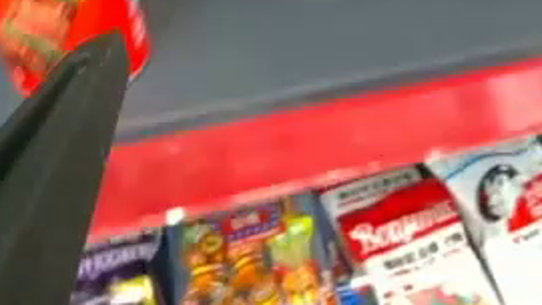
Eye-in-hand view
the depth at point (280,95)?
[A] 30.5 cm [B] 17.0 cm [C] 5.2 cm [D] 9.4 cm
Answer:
[A]
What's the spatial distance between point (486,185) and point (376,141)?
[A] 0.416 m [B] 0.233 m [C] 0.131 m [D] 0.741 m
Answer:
[A]
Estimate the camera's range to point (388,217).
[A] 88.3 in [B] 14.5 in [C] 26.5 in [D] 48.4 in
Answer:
[C]
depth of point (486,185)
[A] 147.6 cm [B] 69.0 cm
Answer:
[B]
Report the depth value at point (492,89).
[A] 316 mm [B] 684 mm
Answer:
[A]
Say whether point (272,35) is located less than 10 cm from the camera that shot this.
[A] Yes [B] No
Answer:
[B]
